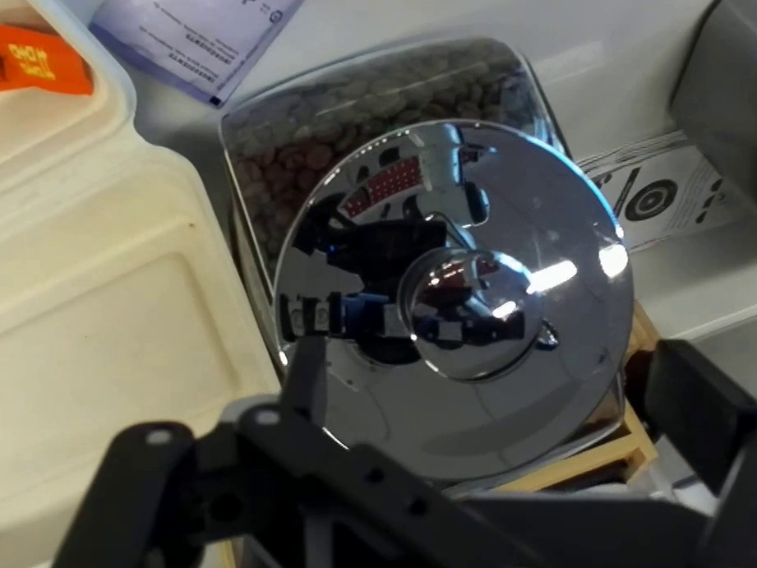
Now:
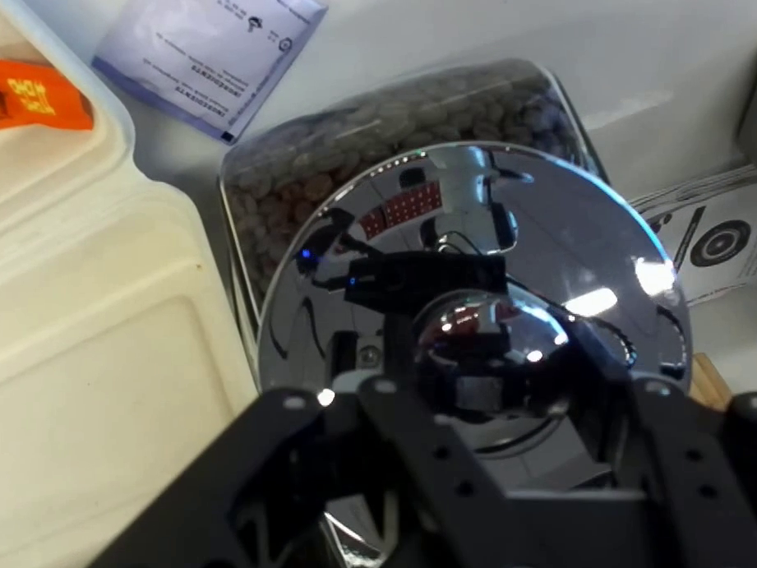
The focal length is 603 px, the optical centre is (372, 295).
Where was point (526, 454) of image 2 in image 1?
[506, 386]
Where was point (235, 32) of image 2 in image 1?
[229, 4]
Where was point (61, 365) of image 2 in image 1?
[56, 319]
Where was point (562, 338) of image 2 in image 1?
[533, 288]
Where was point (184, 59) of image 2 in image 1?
[179, 28]
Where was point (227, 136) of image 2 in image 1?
[215, 100]
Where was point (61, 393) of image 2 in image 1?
[57, 345]
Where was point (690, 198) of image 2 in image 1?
[627, 160]
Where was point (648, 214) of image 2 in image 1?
[593, 176]
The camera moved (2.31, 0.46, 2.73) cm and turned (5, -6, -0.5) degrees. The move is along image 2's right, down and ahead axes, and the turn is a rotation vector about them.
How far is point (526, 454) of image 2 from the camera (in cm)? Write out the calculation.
Match in image 1: (506, 386)
Lens distortion: small
Corrected for the turn = (506, 386) rotated by (-5, 6, 0.5) degrees = (576, 446)
Shift in x = 576 − 526 = 50 px
Pixels from centre = 576 − 372 = 204 px
Depth = (focal length × move right − pixels from centre × move ahead) / shift = (603 × 2.31 − 204 × 2.73) / 50 = (1392.93 − 556.92) / 50 = 836.01 / 50 = 16.7 cm
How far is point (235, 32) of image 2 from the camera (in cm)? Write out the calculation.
Match in image 1: (229, 4)
Lens distortion: small
Corrected for the turn = (229, 4) rotated by (-5, 6, 0.5) degrees = (300, 70)
Shift in x = 300 − 235 = 65 px
Pixels from centre = 300 − 372 = -72 px
Depth = (focal length × move right − pixels from centre × move ahead) / shift = (603 × 2.31 − (-72) × 2.73) / 65 = (1392.93 − (-196.56)) / 65 = 1589.49 / 65 = 24.5 cm
